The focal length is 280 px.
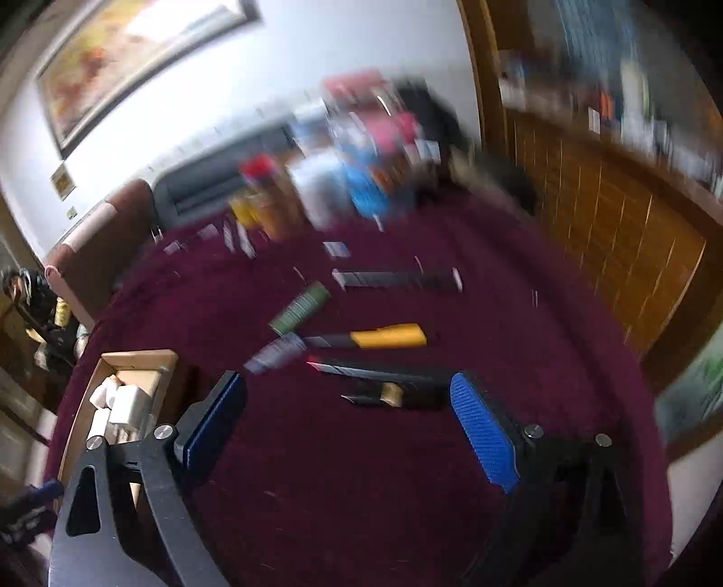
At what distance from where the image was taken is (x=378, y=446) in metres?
0.194

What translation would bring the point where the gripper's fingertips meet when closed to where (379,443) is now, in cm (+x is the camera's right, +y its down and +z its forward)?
(2.4, 7.8, 6.7)

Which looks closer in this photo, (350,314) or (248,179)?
(350,314)

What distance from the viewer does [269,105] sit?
4.241ft

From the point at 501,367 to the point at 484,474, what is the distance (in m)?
0.095

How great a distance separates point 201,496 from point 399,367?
22.3 centimetres

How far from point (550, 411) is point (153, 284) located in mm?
665

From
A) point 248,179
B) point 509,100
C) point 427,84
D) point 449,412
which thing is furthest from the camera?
point 427,84

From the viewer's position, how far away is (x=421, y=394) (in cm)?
21.1

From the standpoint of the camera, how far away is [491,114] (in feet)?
3.537

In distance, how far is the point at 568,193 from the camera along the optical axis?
0.684 metres

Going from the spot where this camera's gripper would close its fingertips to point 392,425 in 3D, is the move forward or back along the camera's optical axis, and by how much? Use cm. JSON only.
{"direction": "forward", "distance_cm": 7.5}

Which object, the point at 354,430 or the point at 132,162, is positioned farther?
the point at 132,162

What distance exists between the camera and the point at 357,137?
0.335m

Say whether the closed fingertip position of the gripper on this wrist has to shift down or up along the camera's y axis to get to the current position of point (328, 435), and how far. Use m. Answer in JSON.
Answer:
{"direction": "down", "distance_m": 0.078}

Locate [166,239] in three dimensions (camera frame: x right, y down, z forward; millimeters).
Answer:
(-504, -160, 651)

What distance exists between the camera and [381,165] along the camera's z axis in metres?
0.350

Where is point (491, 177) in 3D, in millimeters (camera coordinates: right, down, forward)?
(593, -491, 957)

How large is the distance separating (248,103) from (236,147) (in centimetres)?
31.1

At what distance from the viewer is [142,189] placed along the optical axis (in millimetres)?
1409

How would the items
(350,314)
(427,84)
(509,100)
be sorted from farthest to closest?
1. (427,84)
2. (509,100)
3. (350,314)

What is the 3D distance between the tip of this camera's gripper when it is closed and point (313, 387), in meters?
0.131

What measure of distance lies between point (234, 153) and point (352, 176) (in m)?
1.259

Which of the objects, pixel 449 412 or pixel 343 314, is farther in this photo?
pixel 343 314

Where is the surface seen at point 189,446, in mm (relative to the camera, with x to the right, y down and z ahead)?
(-45, 42, 61)

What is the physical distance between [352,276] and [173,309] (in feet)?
1.010

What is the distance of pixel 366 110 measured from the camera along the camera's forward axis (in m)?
0.317
